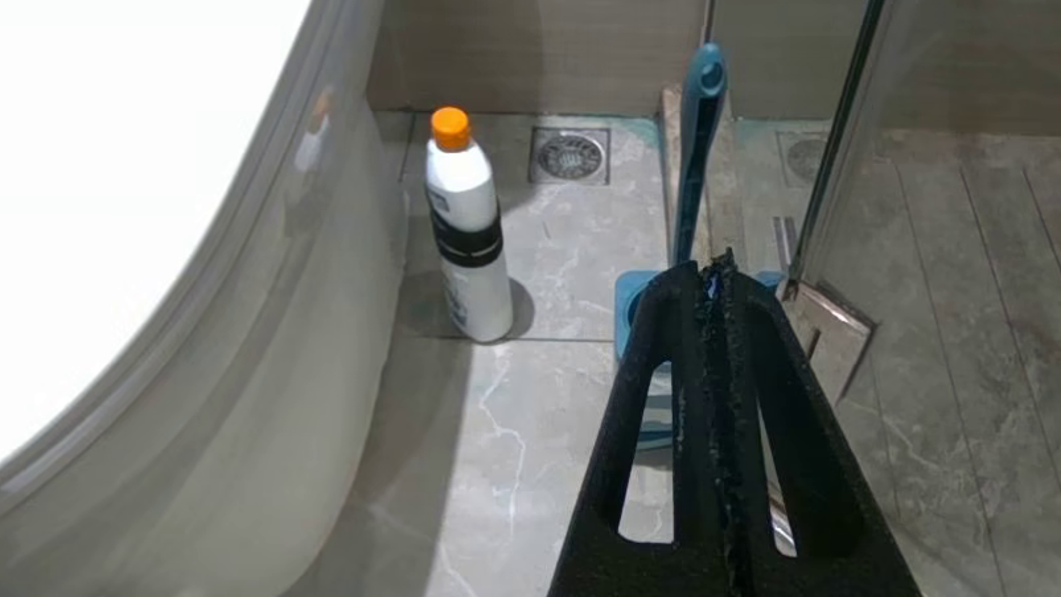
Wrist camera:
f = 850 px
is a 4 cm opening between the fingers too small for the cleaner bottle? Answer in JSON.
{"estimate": true}
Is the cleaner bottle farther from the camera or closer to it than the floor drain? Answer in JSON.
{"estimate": "closer"}
